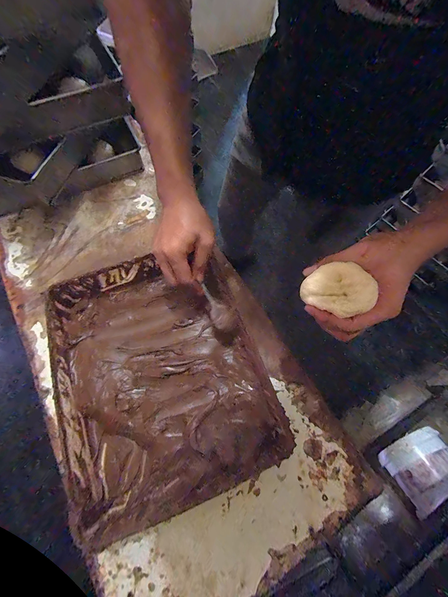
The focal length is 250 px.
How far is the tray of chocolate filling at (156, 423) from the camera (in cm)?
39.1
